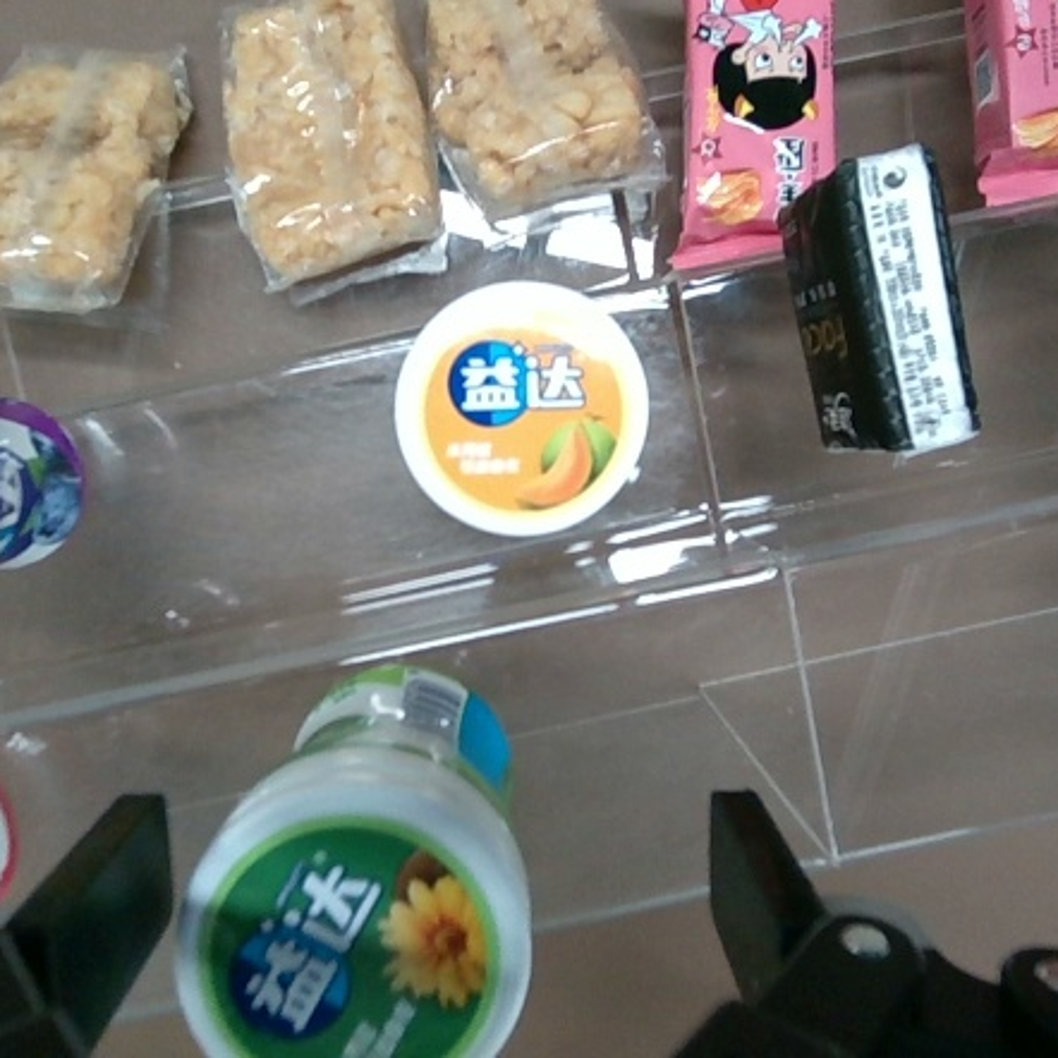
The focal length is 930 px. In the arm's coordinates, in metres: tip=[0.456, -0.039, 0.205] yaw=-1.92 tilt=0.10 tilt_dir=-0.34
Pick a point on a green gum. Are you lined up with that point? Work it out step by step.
Green gum: at (360, 908)
Spot straight below the gripper: (448, 801)
Offset right in the image ≈ -0.011 m
Offset up in the image ≈ -0.009 m
Image right, in the arm's axes = (cos(yaw), sin(yaw)) = (cos(-1.92), sin(-1.92)) = (-0.342, -0.940)
Image up, in the arm's axes = (-sin(yaw), cos(yaw)) = (0.940, -0.342)
Move = offset right × image right + offset up × image up = -0.011 × (-0.342, -0.940) + (-0.009) × (0.940, -0.342) = (-0.005, 0.013) m
New position = tip + move = (0.456, -0.039) + (-0.005, 0.013) = (0.451, -0.026) m
Length of the move = √((-0.005)² + 0.013²) = 0.014 m
Lined up (within 0.02 m)? 0.014 < 0.02, so yes
